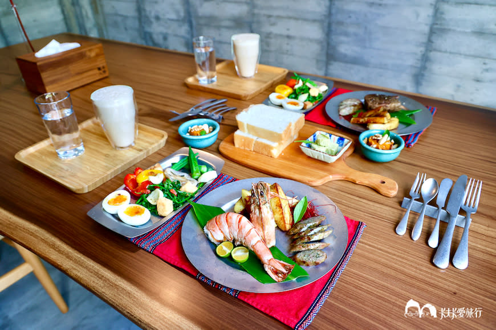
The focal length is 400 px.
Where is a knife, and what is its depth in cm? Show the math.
Position in the image: (451, 223)
Opposite edges: (439, 267), (464, 174)
Apparent size = sqrt((464 - 439)^2 + (267 - 174)^2) = 96 px
Real size ≈ 15.4 cm
Depth = focal length * real size / apparent size = 400 * 15.4 / 96 = 64.2 cm
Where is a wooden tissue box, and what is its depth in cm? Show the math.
Position in the image: (64, 68)
Opposite edges: (22, 76), (104, 60)
Apparent size = sqrt((104 - 22)^2 + (76 - 60)^2) = 84 px
Real size ≈ 23.9 cm
Depth = focal length * real size / apparent size = 400 * 23.9 / 84 = 113.8 cm
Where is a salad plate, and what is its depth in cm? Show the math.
Position in the image: (234, 271)
Opposite edges: (183, 246), (347, 230)
Apparent size = sqrt((347 - 183)^2 + (246 - 230)^2) = 165 px
Real size ≈ 25.4 cm
Depth = focal length * real size / apparent size = 400 * 25.4 / 165 = 61.6 cm
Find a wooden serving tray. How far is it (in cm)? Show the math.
Position in the image: (308, 165)
Opposite edges: (219, 148), (397, 184)
Apparent size = sqrt((397 - 219)^2 + (184 - 148)^2) = 182 px
Real size ≈ 35.9 cm
Depth = focal length * real size / apparent size = 400 * 35.9 / 182 = 78.9 cm
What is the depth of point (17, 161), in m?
0.865
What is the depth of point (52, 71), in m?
1.116
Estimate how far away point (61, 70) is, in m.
1.137
